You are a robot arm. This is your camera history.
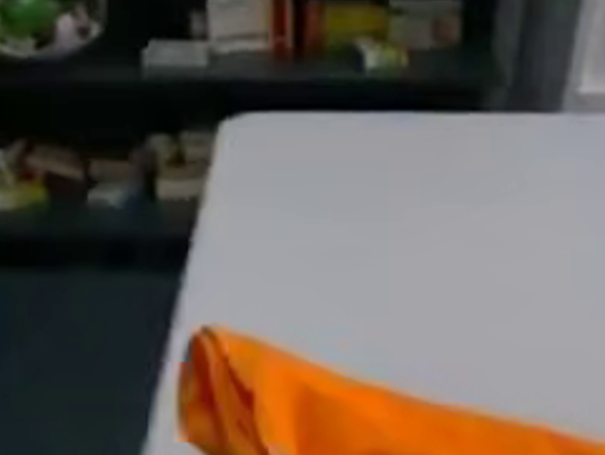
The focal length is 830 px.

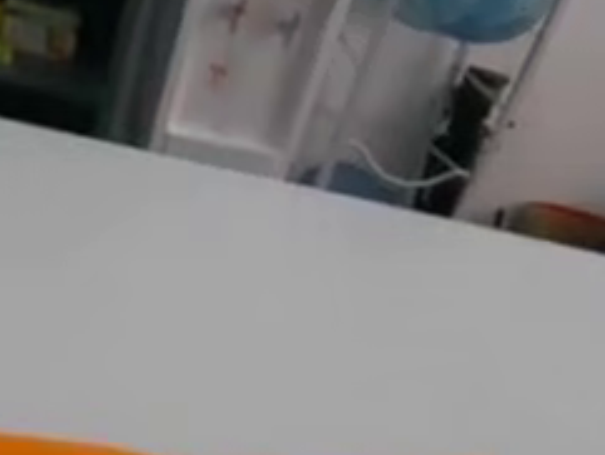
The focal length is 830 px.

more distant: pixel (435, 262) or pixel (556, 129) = pixel (556, 129)
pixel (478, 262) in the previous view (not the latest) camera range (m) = 0.44
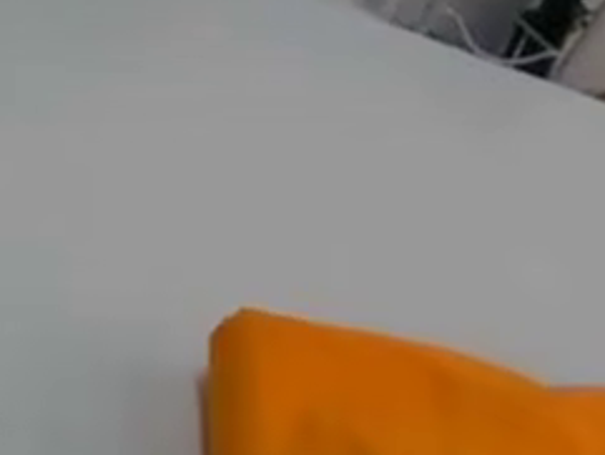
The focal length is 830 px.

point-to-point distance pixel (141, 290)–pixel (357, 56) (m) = 0.28
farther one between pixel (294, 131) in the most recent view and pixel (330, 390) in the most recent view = pixel (294, 131) in the most recent view
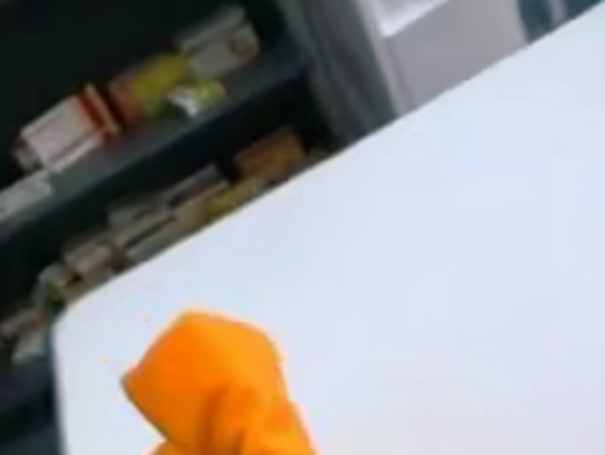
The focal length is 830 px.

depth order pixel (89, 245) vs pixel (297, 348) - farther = pixel (89, 245)
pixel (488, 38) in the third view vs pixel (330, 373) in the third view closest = pixel (330, 373) in the third view
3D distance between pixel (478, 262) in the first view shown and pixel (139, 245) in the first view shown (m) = 1.57
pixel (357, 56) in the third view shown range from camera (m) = 0.53
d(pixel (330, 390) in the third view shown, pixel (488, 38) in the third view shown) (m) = 1.96
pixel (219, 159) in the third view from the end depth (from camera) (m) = 1.64
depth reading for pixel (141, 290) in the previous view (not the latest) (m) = 0.29
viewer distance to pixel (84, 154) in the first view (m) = 1.98
